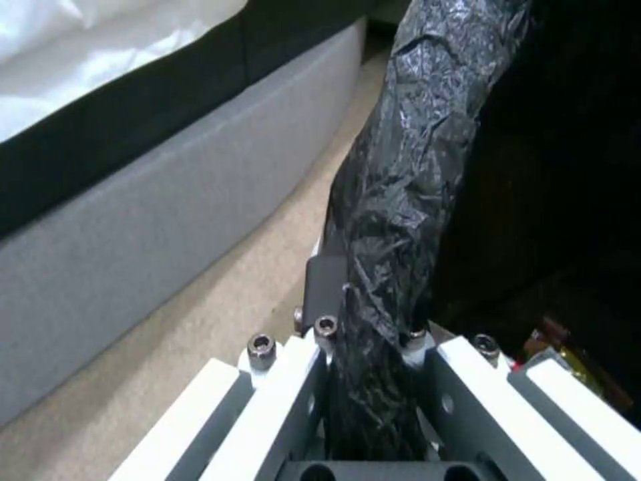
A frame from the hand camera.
> depth of point [79, 141]
1) 0.179 meters 2) 0.052 meters 3) 0.097 meters 4) 0.332 meters
4
> is point [183, 22] behind point [30, 97] depth-wise
1) No 2) Yes
2
> how far away is point [184, 143] from the camera in this shot
1) 0.798 meters 2) 0.441 meters
2
> What depth would a depth sensor at the camera report for point [90, 117]?
1) 0.500 meters 2) 0.220 meters 3) 0.332 meters 4) 0.146 meters
3
> What depth would a depth sensor at the camera report for point [171, 59]?
1) 0.388 meters 2) 0.194 meters 3) 0.097 meters
1
